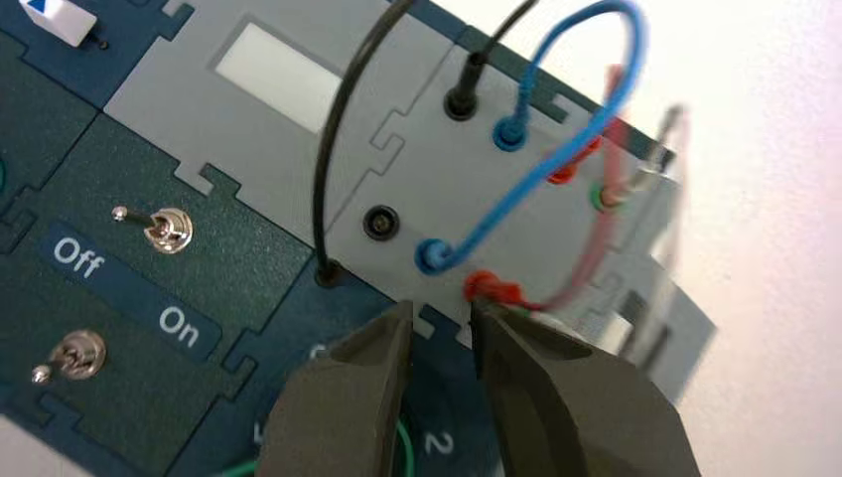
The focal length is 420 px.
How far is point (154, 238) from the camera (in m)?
0.15
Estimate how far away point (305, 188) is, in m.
0.16
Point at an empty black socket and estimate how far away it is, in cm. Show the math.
Pixel: (379, 221)
Endpoints: (368, 211), (394, 236)
Size in the image = sqrt((394 - 368)^2 + (236 - 211)^2) = 36 px
True size ≈ 1.3 cm
Distance = focal length * true size / size in the image = 420 * 1.3 / 36 = 15.2 cm
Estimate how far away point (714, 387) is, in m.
0.24
